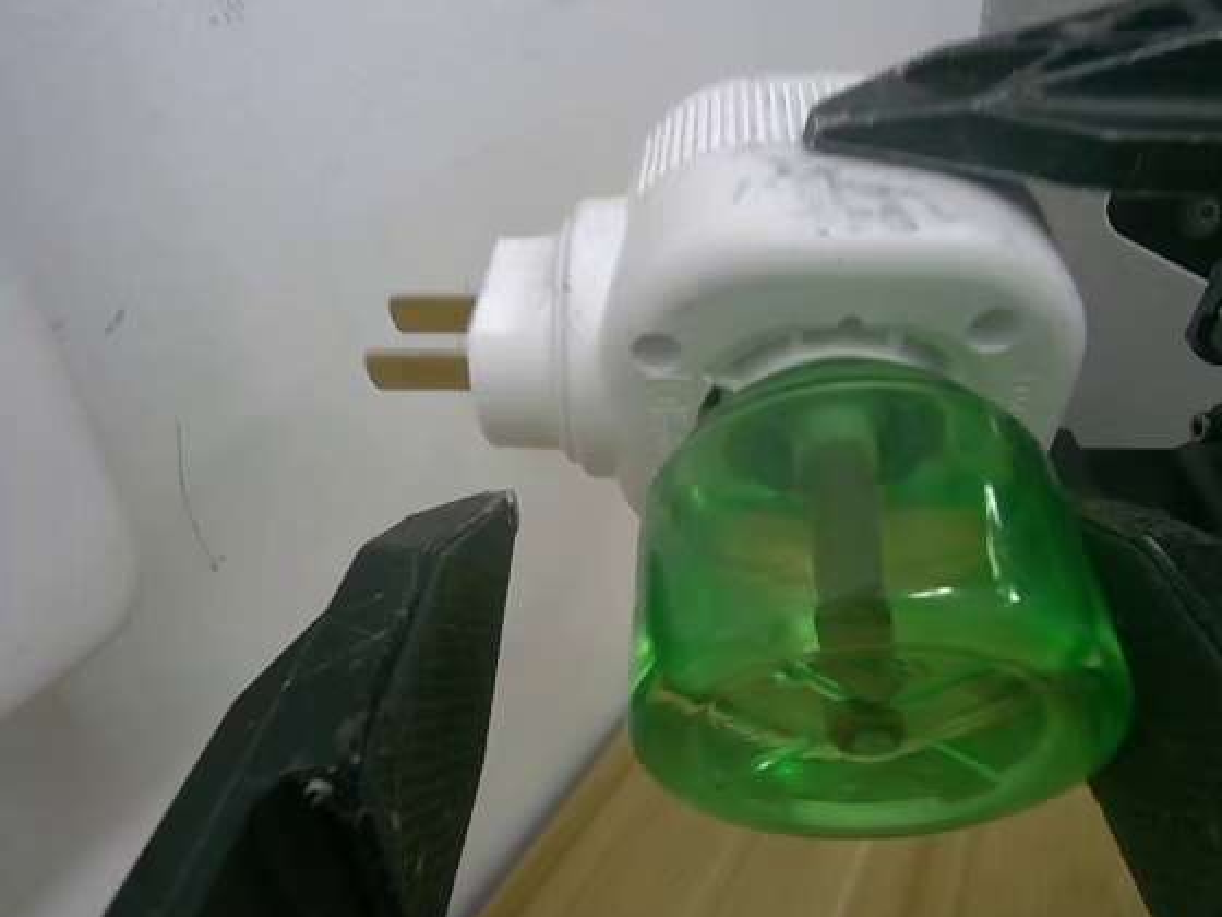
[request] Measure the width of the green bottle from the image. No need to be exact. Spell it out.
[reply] four centimetres
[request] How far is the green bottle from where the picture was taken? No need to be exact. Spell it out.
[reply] seven centimetres
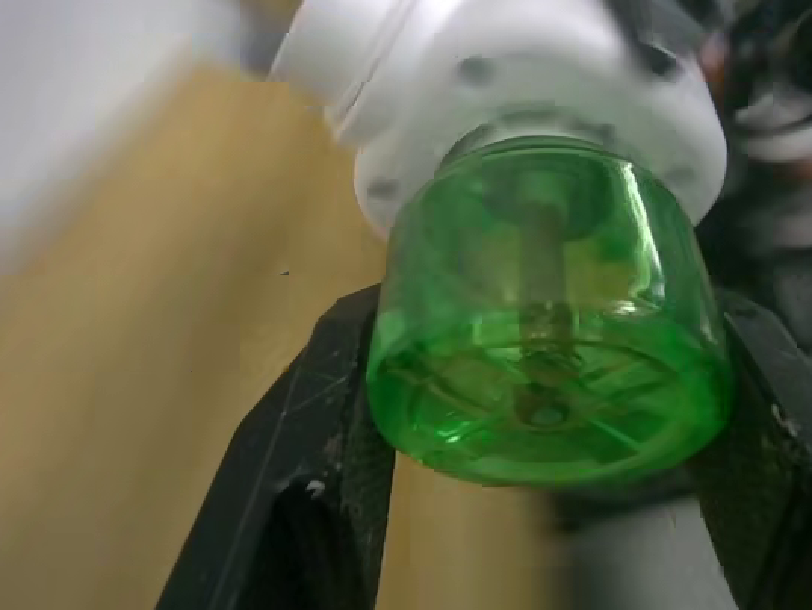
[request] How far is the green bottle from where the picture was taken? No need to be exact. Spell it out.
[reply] six centimetres
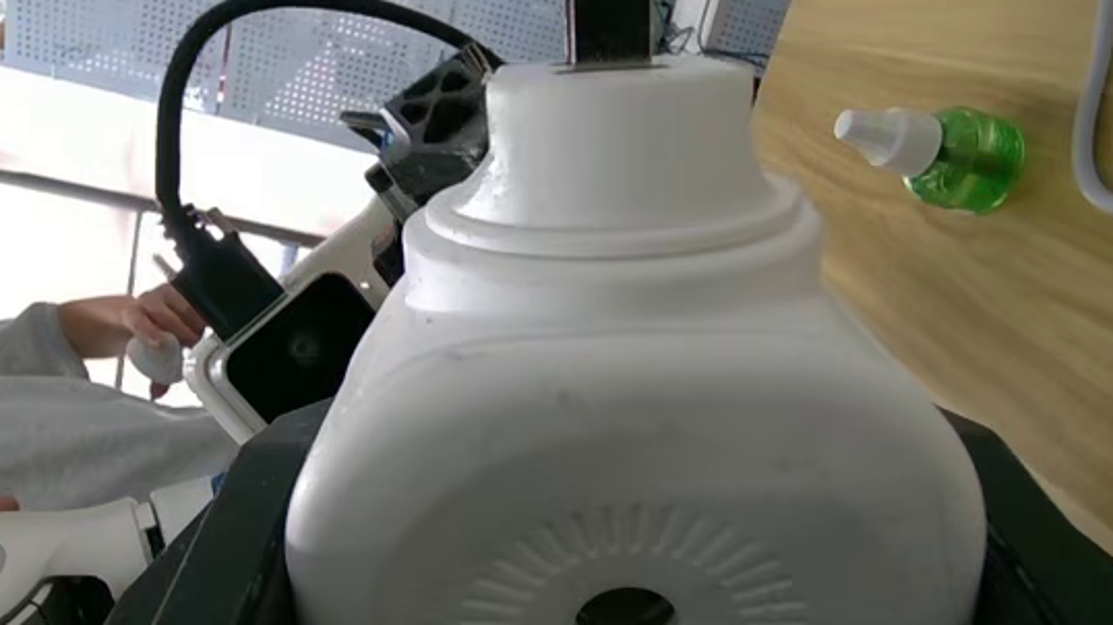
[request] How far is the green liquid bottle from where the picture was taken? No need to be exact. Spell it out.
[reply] thirty-five centimetres
